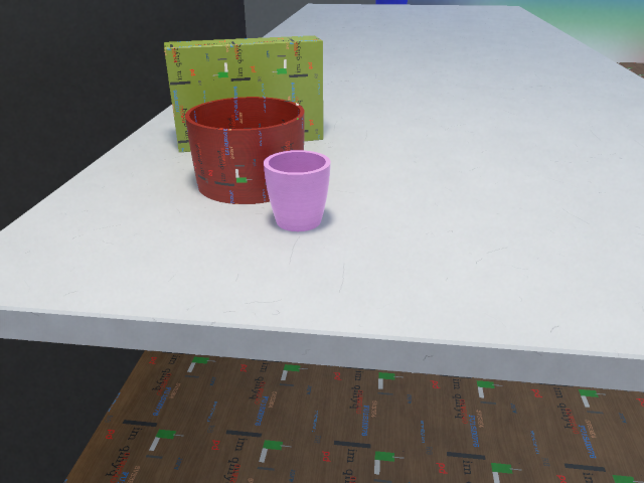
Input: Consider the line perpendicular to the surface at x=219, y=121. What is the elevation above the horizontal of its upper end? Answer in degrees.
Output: 2°
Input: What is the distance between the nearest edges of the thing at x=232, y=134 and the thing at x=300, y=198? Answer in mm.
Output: 18 mm
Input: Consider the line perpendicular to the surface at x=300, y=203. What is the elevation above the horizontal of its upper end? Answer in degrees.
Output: 8°
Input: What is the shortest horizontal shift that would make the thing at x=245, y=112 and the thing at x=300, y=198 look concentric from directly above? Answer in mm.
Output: 104 mm
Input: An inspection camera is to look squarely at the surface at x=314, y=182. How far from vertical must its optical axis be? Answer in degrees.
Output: 87°
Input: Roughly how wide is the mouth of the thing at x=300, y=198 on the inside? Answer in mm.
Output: 49 mm
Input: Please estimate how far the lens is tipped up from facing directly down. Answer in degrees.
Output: 60°
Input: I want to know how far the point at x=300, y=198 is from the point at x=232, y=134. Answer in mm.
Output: 92 mm
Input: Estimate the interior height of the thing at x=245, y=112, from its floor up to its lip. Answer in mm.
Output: 71 mm
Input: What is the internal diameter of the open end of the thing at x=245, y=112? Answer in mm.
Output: 108 mm
